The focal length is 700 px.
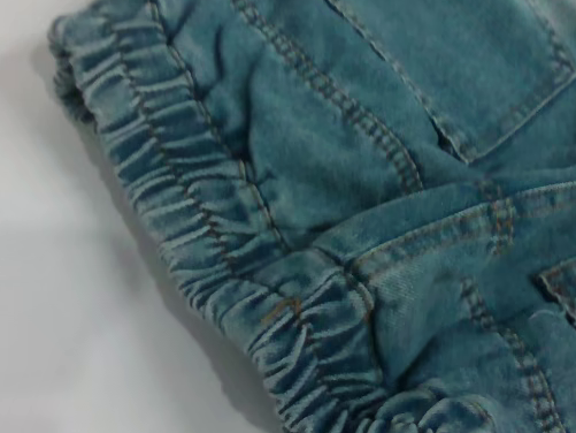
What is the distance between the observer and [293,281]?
10.30 inches

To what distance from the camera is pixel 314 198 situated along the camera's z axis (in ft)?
0.959

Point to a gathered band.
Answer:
[181,212]

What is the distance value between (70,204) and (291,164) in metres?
0.090

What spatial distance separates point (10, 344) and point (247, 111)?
0.426ft

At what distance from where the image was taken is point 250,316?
0.256m

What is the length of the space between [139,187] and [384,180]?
102mm

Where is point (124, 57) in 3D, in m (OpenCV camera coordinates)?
(-0.065, -0.063, 0.277)

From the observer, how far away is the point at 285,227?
0.934 feet

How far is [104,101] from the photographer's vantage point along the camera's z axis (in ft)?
0.900

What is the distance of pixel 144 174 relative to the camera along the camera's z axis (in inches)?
10.86

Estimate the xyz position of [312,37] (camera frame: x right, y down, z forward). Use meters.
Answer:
(0.011, -0.081, 0.317)

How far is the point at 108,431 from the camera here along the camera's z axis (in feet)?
0.835

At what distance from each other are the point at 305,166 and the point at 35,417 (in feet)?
0.460

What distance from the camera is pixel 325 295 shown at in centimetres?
25.8
